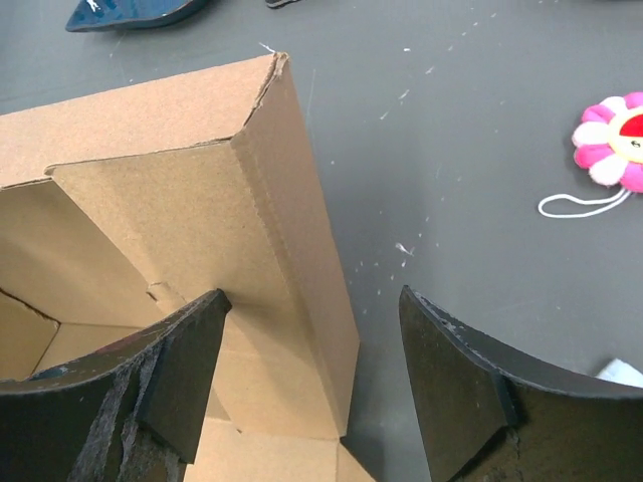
Depth-wise, which is further back, the point at (469, 79) or the point at (280, 428)?
(A) the point at (280, 428) (B) the point at (469, 79)
(B) the point at (469, 79)
I need to know which of the point at (572, 70) and the point at (524, 329) is farther from the camera.
(A) the point at (524, 329) (B) the point at (572, 70)
(B) the point at (572, 70)
Find the depth of the point at (327, 134).
(A) 142.8 centimetres (B) 30.8 centimetres (C) 307.2 centimetres (D) 66.3 centimetres
(B) 30.8 centimetres
how far away is the point at (297, 263) from the camera in this shot
(A) 9.7 centimetres (B) 14.0 centimetres
(B) 14.0 centimetres
From this vantage point, how far off is the point at (448, 50)?
(A) 15.0 centimetres (B) 29.7 centimetres
(B) 29.7 centimetres
Find the real distance, not the image one, between the point at (280, 428) and the point at (469, 79).
(A) 26.6 centimetres (B) 10.8 centimetres (C) 17.0 centimetres
(A) 26.6 centimetres
How far does the point at (524, 329) sit from the point at (297, 263)?
(A) 28.8 centimetres (B) 51.8 centimetres (C) 16.0 centimetres
(C) 16.0 centimetres
